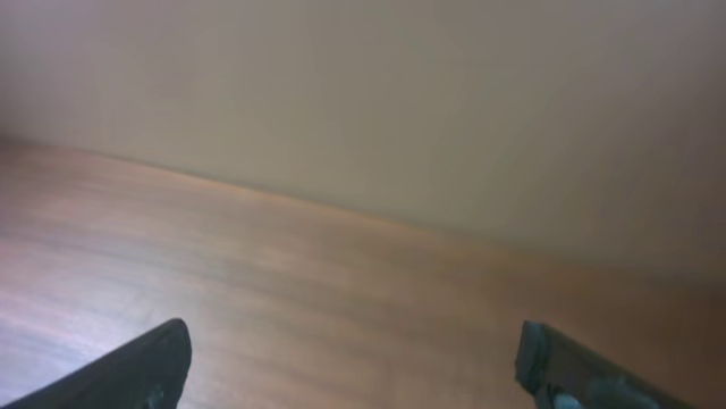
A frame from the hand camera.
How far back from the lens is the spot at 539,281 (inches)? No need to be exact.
The spot at 539,281 sits about 24 inches away.
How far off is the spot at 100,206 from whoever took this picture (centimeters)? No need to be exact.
Close to 68 centimeters.
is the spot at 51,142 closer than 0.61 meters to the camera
no
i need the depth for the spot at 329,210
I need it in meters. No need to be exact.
Its depth is about 0.71 meters.
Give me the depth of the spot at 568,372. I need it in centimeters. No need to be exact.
7 centimeters or so.
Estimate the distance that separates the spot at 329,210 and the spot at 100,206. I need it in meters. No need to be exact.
0.43 meters or so.
